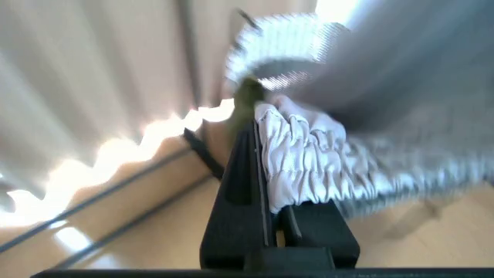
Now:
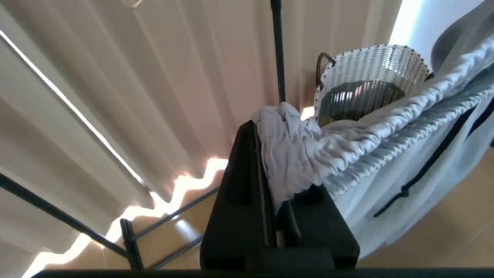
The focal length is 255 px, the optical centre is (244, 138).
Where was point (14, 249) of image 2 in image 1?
out of view
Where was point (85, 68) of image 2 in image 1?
out of view
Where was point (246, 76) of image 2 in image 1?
[158, 40]
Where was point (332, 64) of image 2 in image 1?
[258, 32]
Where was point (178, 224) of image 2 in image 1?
[62, 233]
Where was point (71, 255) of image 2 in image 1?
out of view
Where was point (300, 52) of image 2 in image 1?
[226, 23]
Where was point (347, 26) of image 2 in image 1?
[278, 3]
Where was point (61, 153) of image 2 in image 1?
out of view
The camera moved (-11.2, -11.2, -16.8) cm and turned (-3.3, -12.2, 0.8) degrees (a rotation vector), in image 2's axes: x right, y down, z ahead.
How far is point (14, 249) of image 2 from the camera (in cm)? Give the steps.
Same point in image 1: out of view, so can't triangulate
Depth ≈ 98.4 cm
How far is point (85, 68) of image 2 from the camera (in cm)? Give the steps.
Same point in image 1: out of view, so can't triangulate
Depth ≈ 71.1 cm
